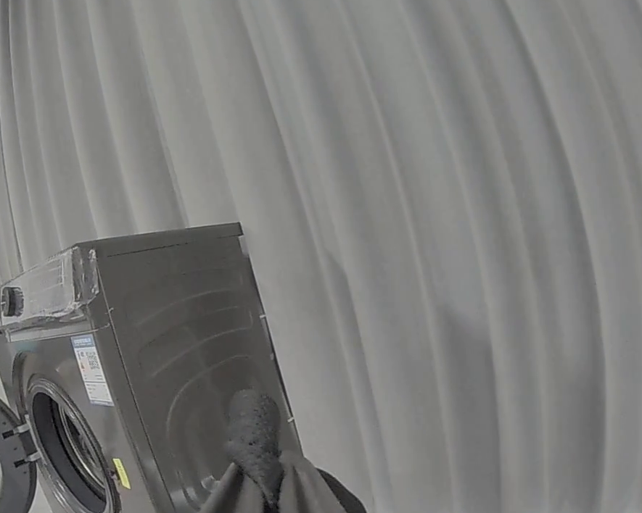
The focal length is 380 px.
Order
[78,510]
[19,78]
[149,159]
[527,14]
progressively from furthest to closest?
[19,78] → [149,159] → [78,510] → [527,14]

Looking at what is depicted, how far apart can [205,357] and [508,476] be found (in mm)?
623

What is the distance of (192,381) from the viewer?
60.9cm

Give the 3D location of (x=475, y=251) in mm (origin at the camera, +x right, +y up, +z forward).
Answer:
(260, 9, 623)

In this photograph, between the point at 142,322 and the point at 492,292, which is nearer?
the point at 142,322

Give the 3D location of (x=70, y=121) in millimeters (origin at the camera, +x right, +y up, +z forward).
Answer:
(-910, 508, 1154)

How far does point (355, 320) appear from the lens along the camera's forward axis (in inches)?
29.68

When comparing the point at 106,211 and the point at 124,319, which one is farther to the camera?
the point at 106,211

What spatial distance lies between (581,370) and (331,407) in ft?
1.727

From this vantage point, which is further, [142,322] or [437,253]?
[437,253]

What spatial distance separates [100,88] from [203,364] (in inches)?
41.14

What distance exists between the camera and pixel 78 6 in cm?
105.6

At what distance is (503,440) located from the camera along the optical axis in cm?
63.3

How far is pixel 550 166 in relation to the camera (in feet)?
1.860

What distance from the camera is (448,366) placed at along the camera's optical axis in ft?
2.381

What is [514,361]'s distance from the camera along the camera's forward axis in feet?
2.041

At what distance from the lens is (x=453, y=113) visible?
0.599 meters

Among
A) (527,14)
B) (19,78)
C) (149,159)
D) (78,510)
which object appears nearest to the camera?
(527,14)

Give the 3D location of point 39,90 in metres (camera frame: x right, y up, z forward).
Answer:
(-1.077, 0.661, 1.147)

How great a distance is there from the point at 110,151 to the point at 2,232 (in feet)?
3.115

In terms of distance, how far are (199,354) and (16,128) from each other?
4.845 ft

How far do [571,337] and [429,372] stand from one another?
28.2 cm

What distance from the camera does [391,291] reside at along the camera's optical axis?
0.737 m
